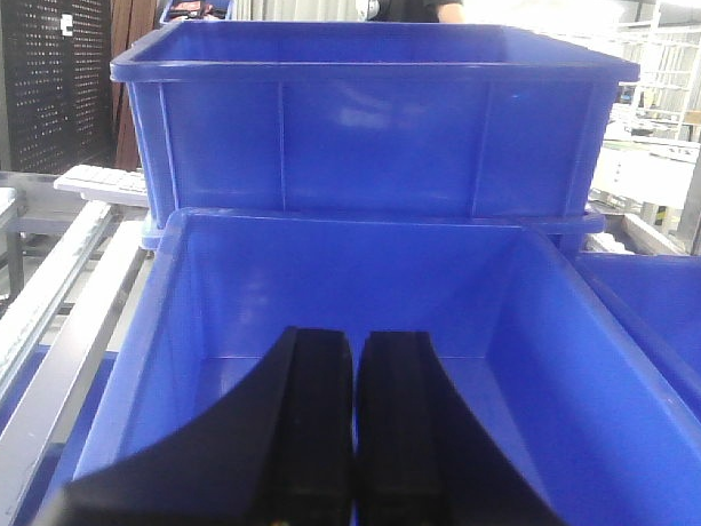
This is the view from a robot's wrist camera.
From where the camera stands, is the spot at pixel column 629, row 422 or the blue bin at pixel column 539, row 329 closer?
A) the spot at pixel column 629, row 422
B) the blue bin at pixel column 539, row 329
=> A
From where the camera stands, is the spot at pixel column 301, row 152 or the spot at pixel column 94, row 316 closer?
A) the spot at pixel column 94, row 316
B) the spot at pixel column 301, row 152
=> B
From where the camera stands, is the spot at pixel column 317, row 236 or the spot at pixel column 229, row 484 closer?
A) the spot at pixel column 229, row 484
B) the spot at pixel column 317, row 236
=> A
